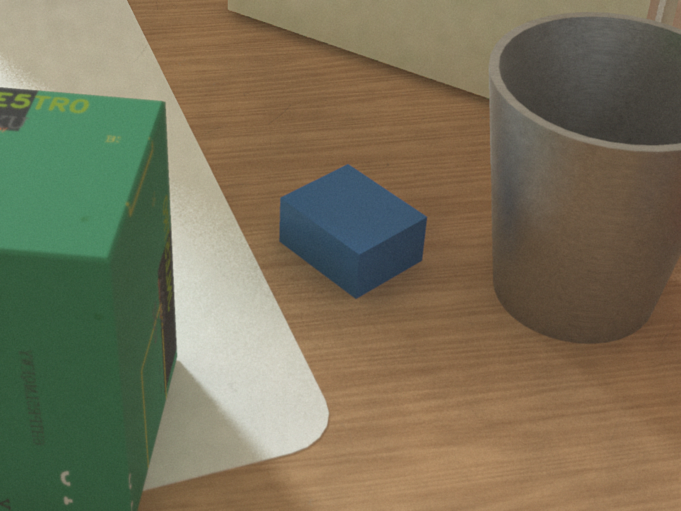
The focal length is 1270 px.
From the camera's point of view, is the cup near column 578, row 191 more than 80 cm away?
no
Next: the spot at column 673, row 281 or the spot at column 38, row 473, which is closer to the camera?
spot at column 38, row 473
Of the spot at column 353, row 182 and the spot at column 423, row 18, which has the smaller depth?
spot at column 353, row 182
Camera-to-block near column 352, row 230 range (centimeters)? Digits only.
42.5
